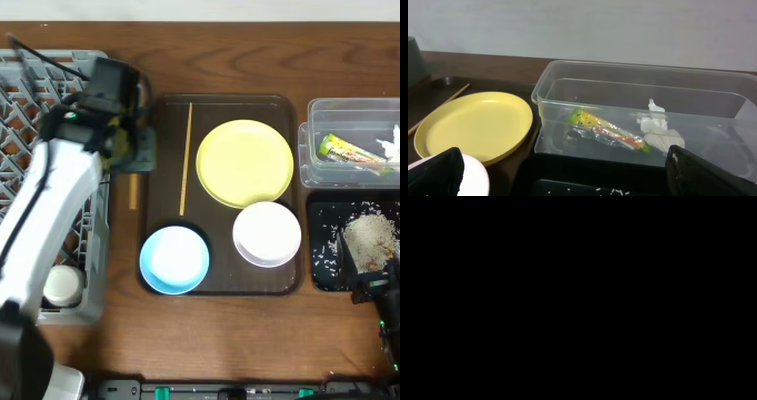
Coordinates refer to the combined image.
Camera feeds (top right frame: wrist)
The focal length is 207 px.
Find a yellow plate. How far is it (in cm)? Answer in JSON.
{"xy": [476, 126], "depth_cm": 35.9}
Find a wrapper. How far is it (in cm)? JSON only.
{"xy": [606, 129], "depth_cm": 28.0}
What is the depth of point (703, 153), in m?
0.262
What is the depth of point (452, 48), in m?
0.676
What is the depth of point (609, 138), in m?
0.289
